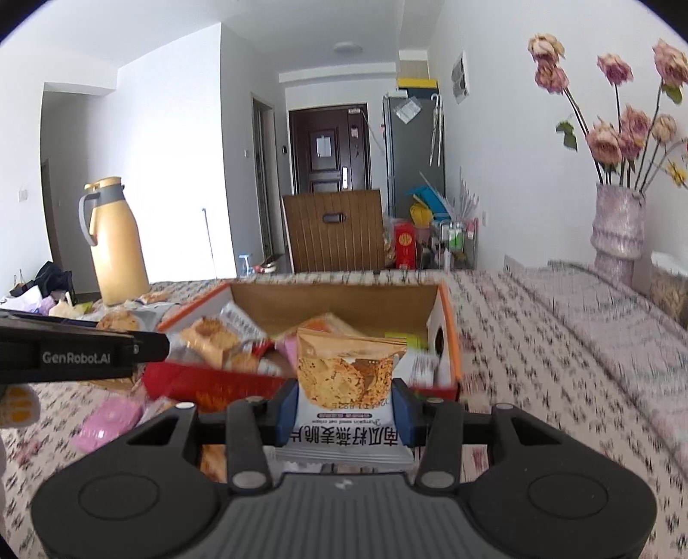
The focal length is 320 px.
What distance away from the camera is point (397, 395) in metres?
0.119

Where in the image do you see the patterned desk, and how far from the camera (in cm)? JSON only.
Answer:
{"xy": [538, 344], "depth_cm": 37.7}

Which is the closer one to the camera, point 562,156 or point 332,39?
point 562,156

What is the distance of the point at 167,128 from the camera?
7.476 feet

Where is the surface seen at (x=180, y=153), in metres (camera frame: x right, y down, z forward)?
(-1.501, -1.431, 2.381)

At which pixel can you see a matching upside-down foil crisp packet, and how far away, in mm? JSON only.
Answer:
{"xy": [346, 378], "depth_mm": 139}

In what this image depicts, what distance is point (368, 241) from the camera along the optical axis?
1.235 m

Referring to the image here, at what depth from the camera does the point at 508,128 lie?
46.62 inches

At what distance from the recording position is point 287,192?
4.228m

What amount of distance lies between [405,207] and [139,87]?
299.4 cm

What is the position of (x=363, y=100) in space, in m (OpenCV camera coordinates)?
(0.259, -2.999, 3.851)

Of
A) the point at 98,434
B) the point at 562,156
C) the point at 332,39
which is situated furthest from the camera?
the point at 332,39

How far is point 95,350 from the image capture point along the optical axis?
0.093 meters

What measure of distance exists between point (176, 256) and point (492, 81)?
2.958m

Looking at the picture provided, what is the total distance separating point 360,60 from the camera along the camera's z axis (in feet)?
10.697

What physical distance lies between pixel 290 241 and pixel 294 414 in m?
1.122

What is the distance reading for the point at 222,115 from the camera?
229.1 centimetres

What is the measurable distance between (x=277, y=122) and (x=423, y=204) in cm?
253.5

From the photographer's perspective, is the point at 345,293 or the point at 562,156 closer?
the point at 345,293
